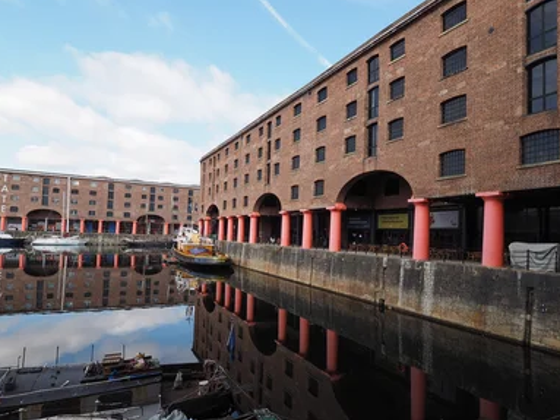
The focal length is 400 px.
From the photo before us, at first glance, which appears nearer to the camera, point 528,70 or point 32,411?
point 32,411

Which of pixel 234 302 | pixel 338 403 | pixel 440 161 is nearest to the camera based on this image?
pixel 338 403

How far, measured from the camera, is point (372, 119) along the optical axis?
103ft

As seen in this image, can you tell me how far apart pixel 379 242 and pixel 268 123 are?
2108cm

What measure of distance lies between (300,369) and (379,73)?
2350 centimetres

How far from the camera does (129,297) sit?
3420cm

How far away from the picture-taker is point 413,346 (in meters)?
18.8

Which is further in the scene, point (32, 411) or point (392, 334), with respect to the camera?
point (392, 334)

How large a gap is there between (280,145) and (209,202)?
96.1ft

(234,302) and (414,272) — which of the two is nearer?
(414,272)

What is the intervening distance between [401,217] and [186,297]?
19540mm

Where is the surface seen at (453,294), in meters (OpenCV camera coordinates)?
(9.31, 4.56, 21.39)

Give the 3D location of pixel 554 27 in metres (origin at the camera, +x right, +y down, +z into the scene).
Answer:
(13.32, -8.82, 19.80)

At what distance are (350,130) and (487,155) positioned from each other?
538 inches

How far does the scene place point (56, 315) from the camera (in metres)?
26.3

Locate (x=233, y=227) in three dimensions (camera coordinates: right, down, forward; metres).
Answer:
(-7.51, 2.91, 64.98)

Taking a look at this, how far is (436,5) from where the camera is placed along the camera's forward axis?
26.3 metres

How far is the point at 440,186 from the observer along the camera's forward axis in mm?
24462

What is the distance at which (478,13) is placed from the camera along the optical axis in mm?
23442

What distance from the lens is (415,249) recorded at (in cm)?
2564

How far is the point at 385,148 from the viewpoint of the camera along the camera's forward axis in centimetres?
2945

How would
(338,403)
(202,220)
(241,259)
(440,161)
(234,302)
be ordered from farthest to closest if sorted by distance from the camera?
(202,220)
(241,259)
(234,302)
(440,161)
(338,403)

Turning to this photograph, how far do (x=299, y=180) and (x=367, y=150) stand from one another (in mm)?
10513
